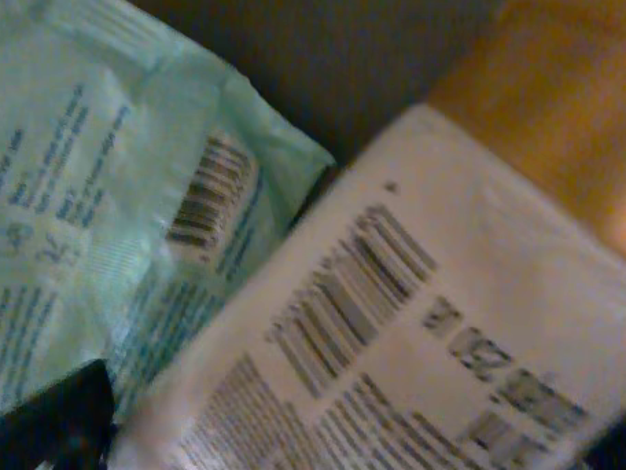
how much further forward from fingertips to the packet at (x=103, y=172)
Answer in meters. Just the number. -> 0.012
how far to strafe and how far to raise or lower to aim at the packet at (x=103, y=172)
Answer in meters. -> 0.041 to the left / 0.043 up
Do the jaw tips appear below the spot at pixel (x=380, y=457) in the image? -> no
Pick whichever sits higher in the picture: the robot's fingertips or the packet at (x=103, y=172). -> the packet at (x=103, y=172)
